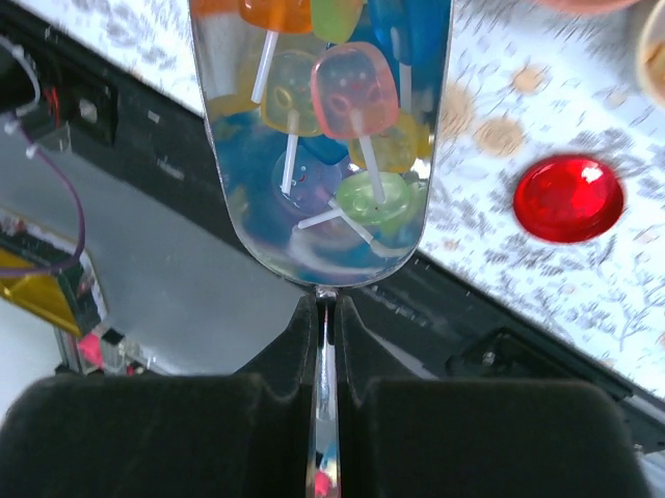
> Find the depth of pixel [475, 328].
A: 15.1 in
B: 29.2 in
A: 15.1 in
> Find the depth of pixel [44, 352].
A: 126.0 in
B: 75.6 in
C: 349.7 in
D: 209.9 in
B: 75.6 in
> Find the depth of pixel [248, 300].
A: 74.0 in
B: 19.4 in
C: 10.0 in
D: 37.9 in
B: 19.4 in
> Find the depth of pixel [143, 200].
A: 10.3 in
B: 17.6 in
B: 17.6 in
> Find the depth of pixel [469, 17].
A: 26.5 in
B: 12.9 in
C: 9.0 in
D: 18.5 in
C: 9.0 in
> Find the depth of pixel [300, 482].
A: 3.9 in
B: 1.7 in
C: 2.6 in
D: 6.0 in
C: 2.6 in
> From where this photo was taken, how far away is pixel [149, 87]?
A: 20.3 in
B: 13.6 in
B: 13.6 in
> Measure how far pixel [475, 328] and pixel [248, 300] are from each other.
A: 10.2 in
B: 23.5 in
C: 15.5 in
A: 10.2 in
